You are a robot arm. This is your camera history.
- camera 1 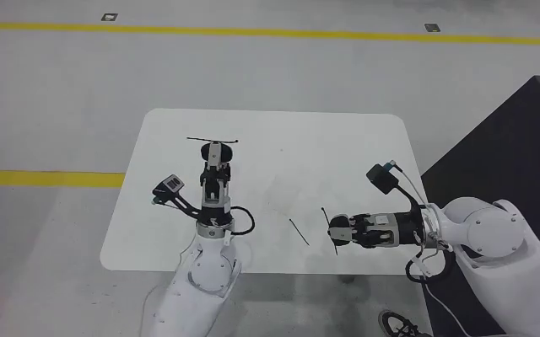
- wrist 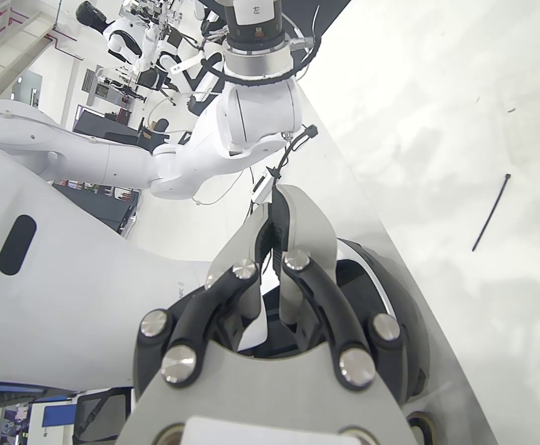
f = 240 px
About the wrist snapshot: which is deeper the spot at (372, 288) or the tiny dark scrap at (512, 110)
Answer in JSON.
{"answer": "spot at (372, 288)"}
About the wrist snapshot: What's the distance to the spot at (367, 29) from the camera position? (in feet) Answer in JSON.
{"answer_ft": 1.5}
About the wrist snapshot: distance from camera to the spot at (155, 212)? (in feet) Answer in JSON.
{"answer_ft": 11.2}
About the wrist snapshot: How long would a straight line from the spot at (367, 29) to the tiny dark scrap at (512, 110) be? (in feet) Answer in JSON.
{"answer_ft": 1.1}
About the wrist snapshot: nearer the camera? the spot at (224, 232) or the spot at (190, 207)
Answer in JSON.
{"answer": "spot at (224, 232)"}
